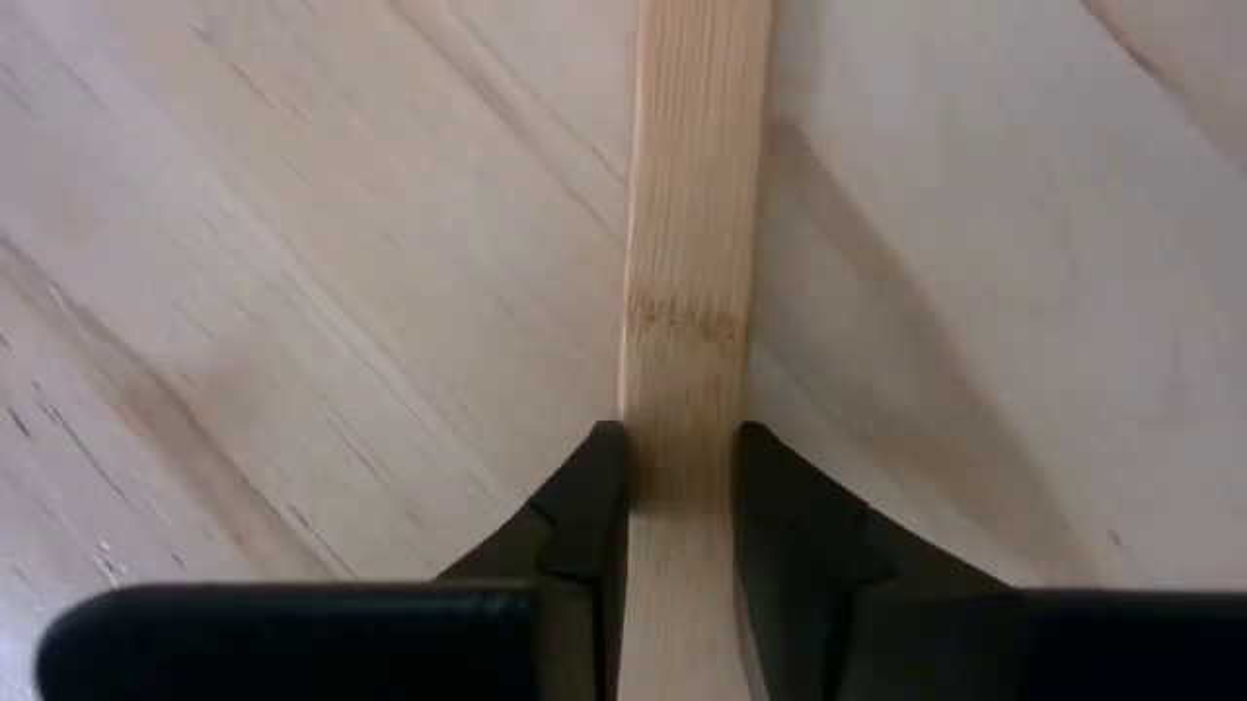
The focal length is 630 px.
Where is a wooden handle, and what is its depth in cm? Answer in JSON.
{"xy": [686, 293], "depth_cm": 9.9}
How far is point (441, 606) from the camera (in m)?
0.035
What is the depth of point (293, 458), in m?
0.105
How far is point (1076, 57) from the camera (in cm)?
10.0
